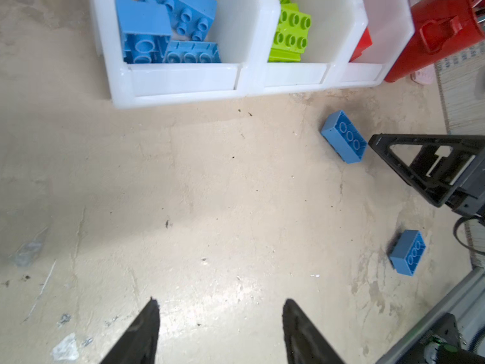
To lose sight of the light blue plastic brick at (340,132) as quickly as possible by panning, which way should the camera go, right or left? Left
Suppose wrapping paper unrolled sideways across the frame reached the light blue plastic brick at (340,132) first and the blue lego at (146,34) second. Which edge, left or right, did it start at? Right
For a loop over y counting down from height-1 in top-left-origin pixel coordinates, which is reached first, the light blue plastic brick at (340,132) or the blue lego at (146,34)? The light blue plastic brick
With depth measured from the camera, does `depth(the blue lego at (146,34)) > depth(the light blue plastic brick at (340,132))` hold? No
